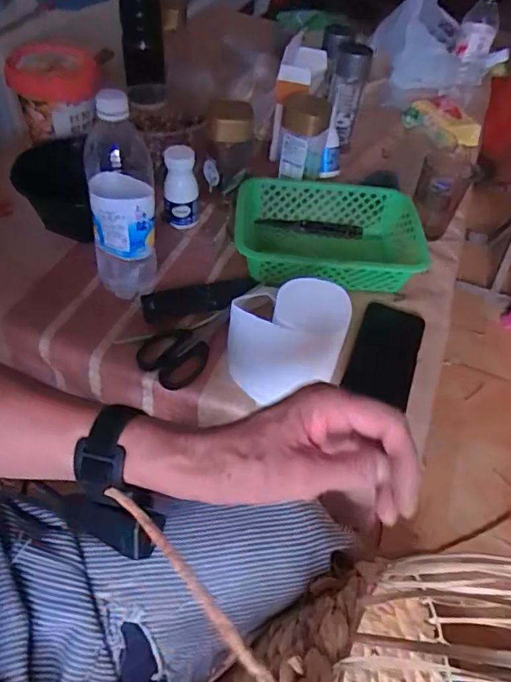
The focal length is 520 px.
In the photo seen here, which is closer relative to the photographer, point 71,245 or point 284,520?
point 284,520

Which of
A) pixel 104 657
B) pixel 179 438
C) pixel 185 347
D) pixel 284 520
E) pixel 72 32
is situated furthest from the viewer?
pixel 72 32

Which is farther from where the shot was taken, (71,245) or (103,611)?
(71,245)

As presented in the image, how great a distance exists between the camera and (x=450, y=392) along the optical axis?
3.709 ft

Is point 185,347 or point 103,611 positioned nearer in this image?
point 103,611

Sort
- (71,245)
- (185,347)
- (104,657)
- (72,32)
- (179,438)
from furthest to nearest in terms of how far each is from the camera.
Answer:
(72,32), (71,245), (185,347), (104,657), (179,438)

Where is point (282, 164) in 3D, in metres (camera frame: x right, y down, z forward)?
(0.042, -0.268, 0.794)

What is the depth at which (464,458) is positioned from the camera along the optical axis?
1.03m

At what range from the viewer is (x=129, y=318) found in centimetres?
62.1

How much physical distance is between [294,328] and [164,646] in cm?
28.0

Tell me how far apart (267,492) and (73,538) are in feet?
0.68

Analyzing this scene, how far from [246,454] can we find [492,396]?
0.98m

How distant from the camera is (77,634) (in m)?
0.39

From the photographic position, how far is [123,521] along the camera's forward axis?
13.79 inches

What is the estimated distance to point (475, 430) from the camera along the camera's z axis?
107.7 cm

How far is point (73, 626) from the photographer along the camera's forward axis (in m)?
0.39

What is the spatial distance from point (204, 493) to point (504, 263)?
4.304 ft

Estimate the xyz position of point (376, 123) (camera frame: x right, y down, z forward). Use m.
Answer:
(0.253, -0.452, 1.085)

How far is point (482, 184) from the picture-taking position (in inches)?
62.46

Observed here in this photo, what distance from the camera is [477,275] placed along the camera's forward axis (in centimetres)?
147.2

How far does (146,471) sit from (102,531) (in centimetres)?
6.8

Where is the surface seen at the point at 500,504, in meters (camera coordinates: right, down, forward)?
(0.454, 0.304, 0.967)

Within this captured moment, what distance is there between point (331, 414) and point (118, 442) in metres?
0.14
